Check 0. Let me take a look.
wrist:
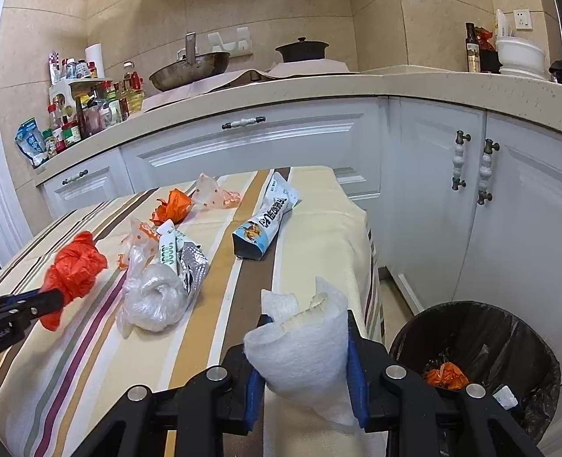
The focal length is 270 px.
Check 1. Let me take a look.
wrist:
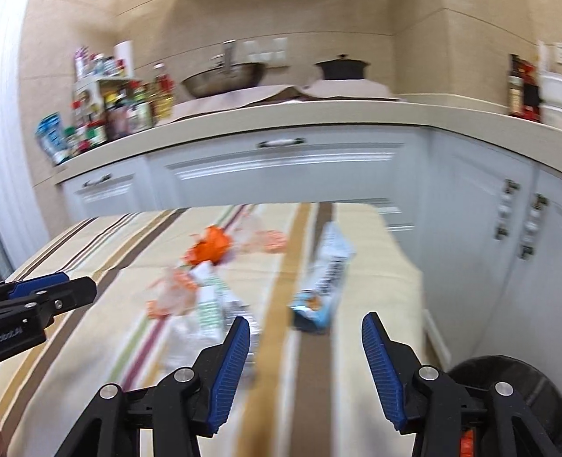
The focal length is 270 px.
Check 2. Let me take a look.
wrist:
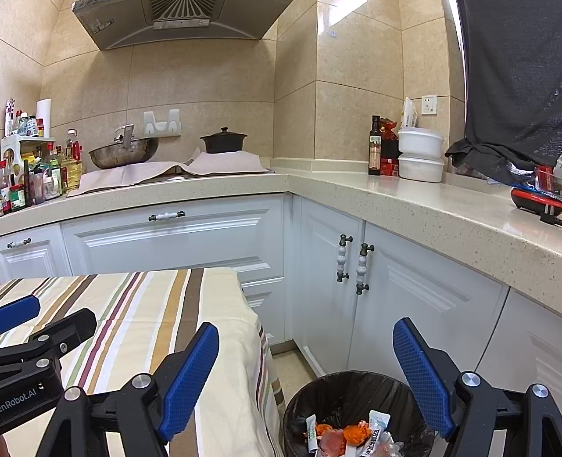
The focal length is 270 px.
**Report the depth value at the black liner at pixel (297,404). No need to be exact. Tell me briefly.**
I'd say 420 millimeters.

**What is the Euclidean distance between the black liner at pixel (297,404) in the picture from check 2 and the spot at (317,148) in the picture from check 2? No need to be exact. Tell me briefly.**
About 839 millimeters, straight-line.

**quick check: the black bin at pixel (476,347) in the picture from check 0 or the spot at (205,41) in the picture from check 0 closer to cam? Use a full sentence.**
I'd say the black bin at pixel (476,347) in the picture from check 0.

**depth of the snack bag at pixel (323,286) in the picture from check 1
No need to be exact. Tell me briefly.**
219 millimeters.

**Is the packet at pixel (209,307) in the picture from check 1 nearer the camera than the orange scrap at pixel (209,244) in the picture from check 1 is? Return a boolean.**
True

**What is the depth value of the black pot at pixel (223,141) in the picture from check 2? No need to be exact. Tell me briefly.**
It's roughly 1032 millimeters from the lens.

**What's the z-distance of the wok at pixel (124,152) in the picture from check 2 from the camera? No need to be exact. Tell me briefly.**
Approximately 837 millimeters.

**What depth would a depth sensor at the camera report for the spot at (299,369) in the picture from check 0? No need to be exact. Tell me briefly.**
Depth: 77 millimeters.

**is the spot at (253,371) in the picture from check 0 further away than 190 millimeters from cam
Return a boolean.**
False

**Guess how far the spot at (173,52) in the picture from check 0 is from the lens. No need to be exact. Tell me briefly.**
About 1007 millimeters from the camera.

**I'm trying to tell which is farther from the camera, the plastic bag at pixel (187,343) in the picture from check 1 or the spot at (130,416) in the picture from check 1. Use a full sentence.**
The plastic bag at pixel (187,343) in the picture from check 1 is the more distant one.

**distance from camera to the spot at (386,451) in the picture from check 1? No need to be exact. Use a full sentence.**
The spot at (386,451) in the picture from check 1 sits about 105 millimeters away.

